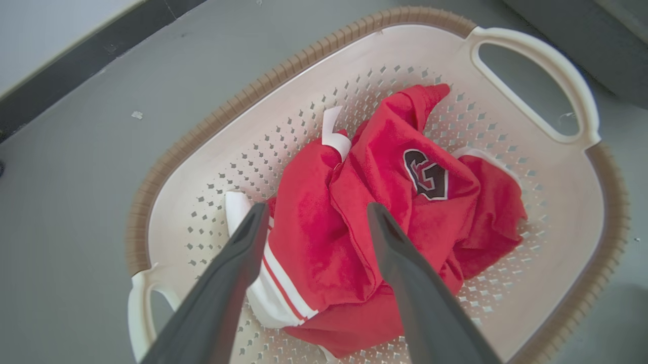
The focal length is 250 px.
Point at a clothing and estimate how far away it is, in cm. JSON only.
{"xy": [320, 293], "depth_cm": 18.0}
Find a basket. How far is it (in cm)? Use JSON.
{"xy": [406, 47], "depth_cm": 20.3}
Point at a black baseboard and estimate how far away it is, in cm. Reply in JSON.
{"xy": [154, 14], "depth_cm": 35.1}
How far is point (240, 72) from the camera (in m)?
0.364
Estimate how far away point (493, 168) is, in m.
0.225
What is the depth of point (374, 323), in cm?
18.7
